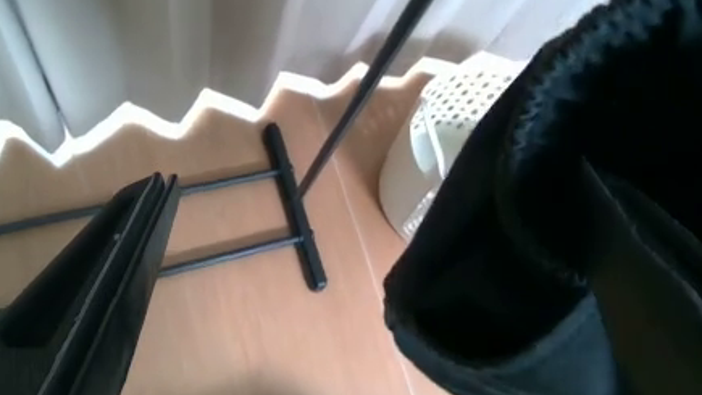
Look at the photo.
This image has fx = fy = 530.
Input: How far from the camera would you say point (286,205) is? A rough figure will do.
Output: 116 cm
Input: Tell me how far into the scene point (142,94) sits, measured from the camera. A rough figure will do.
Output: 100 cm
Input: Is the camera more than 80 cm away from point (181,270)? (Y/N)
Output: Y
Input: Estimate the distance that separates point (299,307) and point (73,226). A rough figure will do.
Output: 49 cm
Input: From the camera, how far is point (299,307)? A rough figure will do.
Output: 110 cm
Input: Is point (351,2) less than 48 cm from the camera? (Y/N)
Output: N
